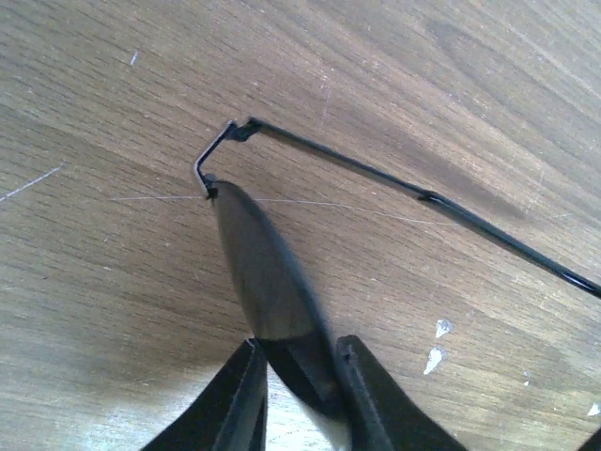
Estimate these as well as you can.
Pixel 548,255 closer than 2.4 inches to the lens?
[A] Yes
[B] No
[B] No
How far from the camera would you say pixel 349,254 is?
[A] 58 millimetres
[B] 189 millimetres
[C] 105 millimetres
[C] 105 millimetres
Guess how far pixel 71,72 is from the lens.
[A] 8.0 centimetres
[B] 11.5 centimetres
[A] 8.0 centimetres
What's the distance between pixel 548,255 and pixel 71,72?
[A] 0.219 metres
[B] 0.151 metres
[B] 0.151 metres
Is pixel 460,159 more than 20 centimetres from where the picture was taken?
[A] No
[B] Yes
[A] No
